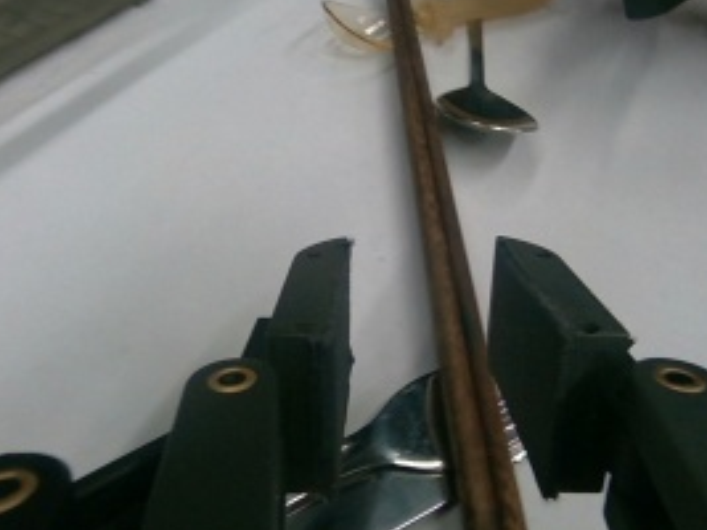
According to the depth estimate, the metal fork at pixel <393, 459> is 13 centimetres from the camera.
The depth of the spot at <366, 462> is 13 centimetres.
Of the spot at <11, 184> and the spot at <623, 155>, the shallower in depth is the spot at <11, 184>.
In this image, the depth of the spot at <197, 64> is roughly 21 centimetres.
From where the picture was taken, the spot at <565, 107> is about 23 centimetres away.
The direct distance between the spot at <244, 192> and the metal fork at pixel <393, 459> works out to 9 centimetres.
